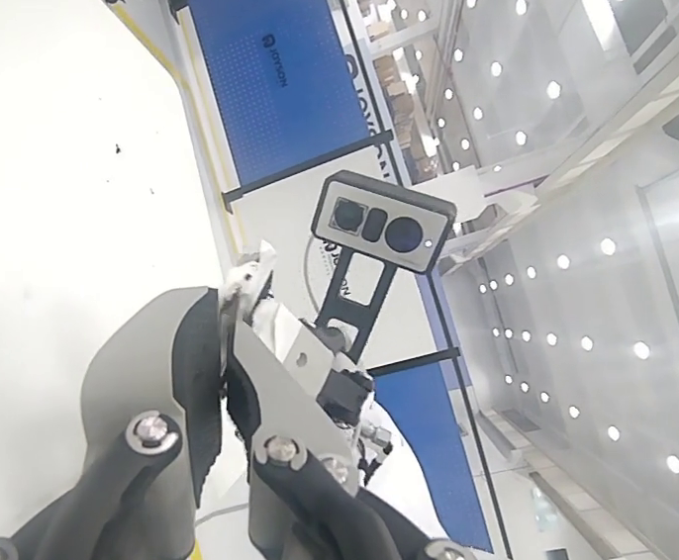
Is it pixel (118,111) or pixel (580,249) that's farther from the camera? Answer in a sentence. Pixel (580,249) is further.
distance from camera to pixel (596,497)? Measure in m. Answer in a sentence. The camera is 6.35 m from pixel (596,497).
From where this photo was taken, how far away is pixel (647,196)? Measure in m. Tell me briefly. Somewhere near 5.30 m.
For my depth test, please say which of pixel (429,87) and pixel (624,168) is the farther object. Answer in a sentence. Pixel (429,87) sits farther back.
Distance from pixel (118,111) to pixel (624,168)? Measure in m. Tell me briefly. About 5.89 m apart.
Please tell me the depth of pixel (505,55) as seen from the camera. Measure in m. Tell me briefly. Close to 5.99 m.
